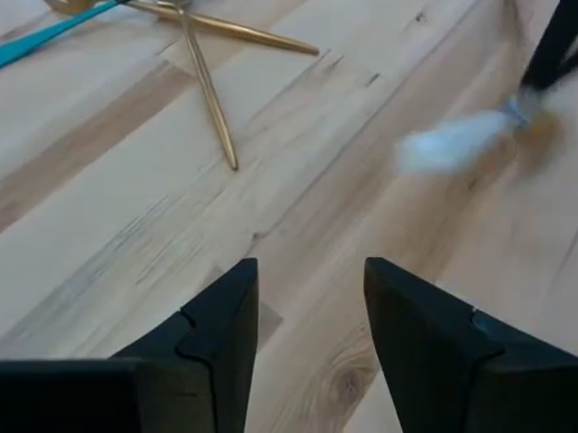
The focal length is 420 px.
Aligning with the utensil @ (458, 140). Lateral correction? Vertical correction? Answer in cm. A rough figure will do.
=> right 10 centimetres and up 1 centimetre
What is the projected distance from the fingertips to the utensil @ (458, 140) along the approach direction? Answer in cm. A rough figure will do.
=> about 14 centimetres
